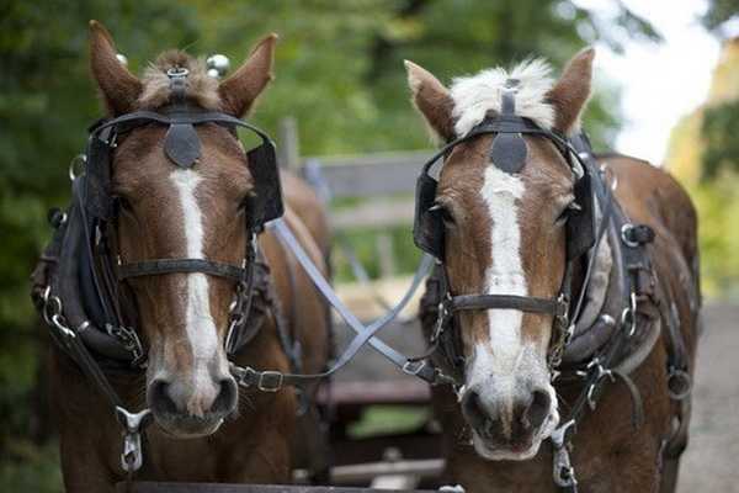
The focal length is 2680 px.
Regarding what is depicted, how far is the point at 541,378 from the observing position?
25.7 feet

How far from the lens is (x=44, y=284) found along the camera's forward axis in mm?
10172

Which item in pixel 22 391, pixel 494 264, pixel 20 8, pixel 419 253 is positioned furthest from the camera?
pixel 419 253

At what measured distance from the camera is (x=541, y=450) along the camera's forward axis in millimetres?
9328

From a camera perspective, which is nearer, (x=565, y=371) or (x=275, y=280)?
(x=565, y=371)

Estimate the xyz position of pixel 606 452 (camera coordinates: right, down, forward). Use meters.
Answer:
(0.84, 0.73, 9.49)

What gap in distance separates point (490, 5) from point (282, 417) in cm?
2117

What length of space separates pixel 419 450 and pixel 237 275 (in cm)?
783

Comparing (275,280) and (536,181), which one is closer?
(536,181)

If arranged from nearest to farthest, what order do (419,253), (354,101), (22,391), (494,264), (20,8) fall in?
(494,264)
(20,8)
(22,391)
(354,101)
(419,253)

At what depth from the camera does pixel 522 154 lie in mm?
8422

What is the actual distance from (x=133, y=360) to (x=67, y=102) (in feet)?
28.8

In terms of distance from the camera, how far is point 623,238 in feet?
32.9

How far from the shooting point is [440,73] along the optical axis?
32625 mm

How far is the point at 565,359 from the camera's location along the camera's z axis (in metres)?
9.17

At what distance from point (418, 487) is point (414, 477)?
1.34 ft

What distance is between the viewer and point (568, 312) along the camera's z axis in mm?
9031

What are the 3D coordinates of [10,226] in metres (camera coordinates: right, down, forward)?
(-2.37, -0.13, 17.70)

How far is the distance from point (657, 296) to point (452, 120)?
4.54 feet

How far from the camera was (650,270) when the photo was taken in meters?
10.0

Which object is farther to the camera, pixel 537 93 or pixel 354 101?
pixel 354 101

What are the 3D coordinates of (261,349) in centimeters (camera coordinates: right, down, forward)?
(-42, 40, 1037)

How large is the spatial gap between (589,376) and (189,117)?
1.67 meters
